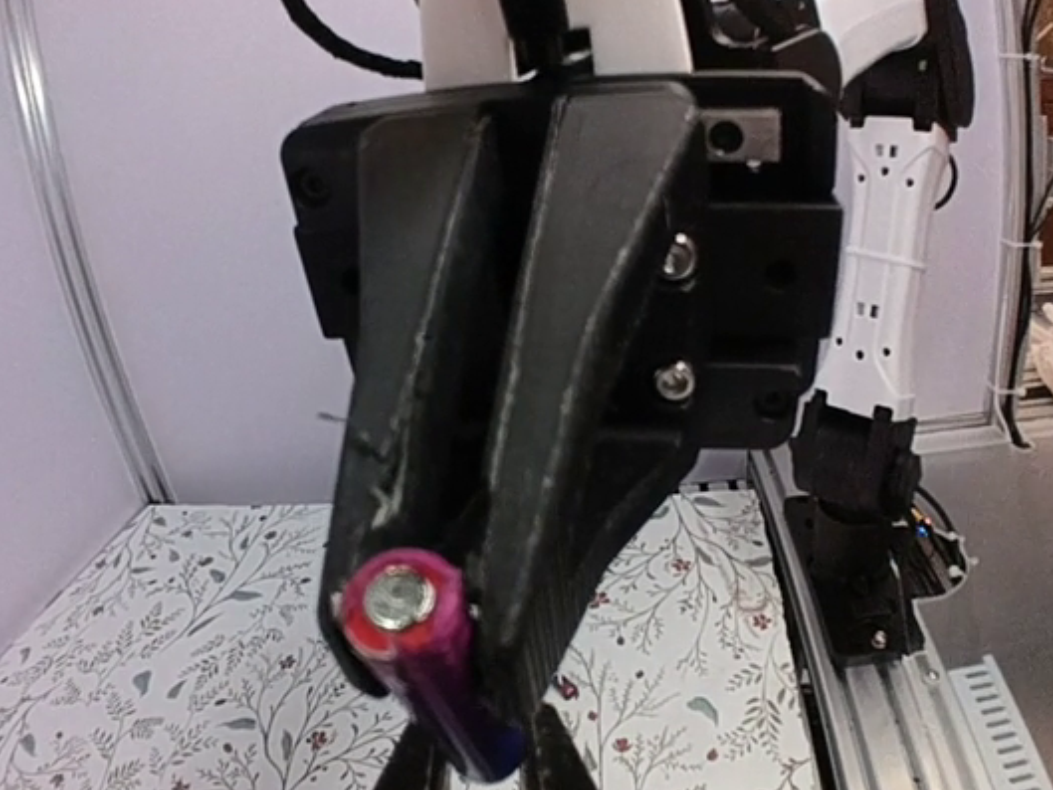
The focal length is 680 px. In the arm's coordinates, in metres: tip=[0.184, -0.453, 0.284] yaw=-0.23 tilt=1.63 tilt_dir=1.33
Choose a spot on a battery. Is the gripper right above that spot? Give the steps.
Battery: pixel (403, 607)
Where the gripper would land: (486, 729)
Gap right in the picture ≈ 0.001 m
Gap up in the picture ≈ -0.025 m, ignoring height (the point only appears above the landing spot because of the viewpoint)
Picture right, in the arm's axes = (cos(yaw), sin(yaw)) = (cos(-0.23), sin(-0.23)) = (0.974, -0.228)
Picture up, in the arm's axes = (-sin(yaw), cos(yaw)) = (0.228, 0.974)
Move = gap right × picture right + gap up × picture up = 0.001 × (0.974, -0.228) + (-0.025) × (0.228, 0.974) = (-0.005, -0.025) m
Target = tip + move = (0.184, -0.453) + (-0.005, -0.025) = (0.179, -0.478) m
Length of the move = √((-0.005)² + (-0.025)²) = 0.025 m
Lined up (within 0.02 m)? 0.025 ≥ 0.02, so no
